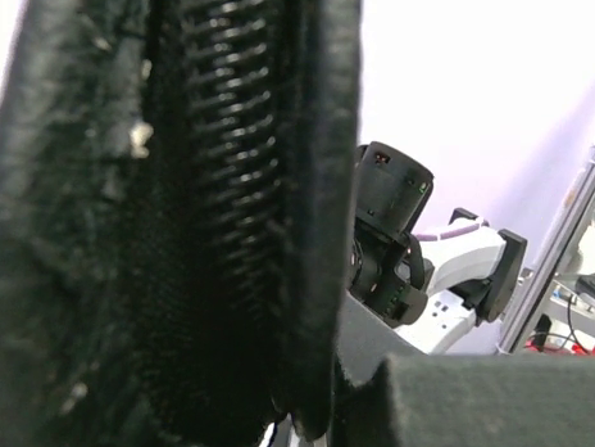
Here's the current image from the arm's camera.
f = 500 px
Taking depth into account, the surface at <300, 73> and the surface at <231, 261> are 2.7 centimetres apart.
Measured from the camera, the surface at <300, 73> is 6.5 centimetres away.
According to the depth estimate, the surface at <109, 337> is 6.1 centimetres from the camera.
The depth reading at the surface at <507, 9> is 71.2 centimetres.
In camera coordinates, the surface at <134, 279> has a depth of 6.5 centimetres.
